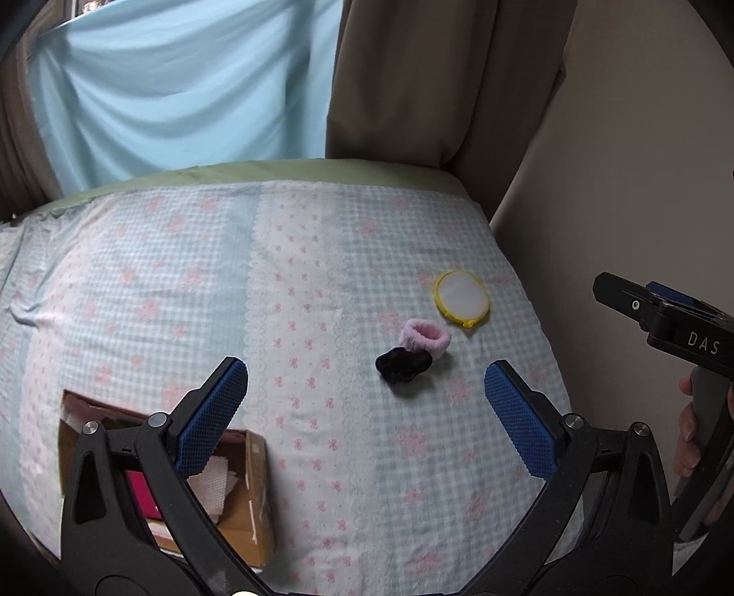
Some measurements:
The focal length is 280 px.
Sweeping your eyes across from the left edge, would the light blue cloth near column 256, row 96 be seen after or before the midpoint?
before
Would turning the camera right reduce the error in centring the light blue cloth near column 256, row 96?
no
